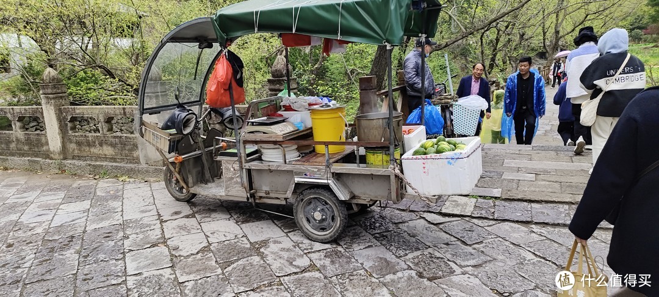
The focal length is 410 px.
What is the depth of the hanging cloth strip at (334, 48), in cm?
522.3
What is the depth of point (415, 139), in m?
4.535
